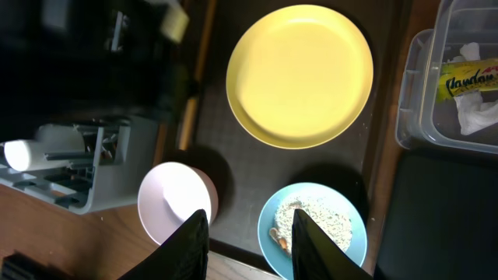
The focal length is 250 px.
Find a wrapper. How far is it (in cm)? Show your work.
Pixel: (471, 78)
Edges: (465, 61), (468, 91)
Size in pixels = √((468 - 465)² + (91 - 61)²) = 30 px
Physical size ≈ 2.9 cm
Distance = focal length · physical size / size in pixels = 250 · 2.9 / 30 = 24.2 cm
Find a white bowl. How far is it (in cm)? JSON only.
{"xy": [178, 200], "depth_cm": 39.0}
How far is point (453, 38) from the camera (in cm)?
26.8
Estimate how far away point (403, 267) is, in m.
0.287
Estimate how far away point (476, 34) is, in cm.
26.2
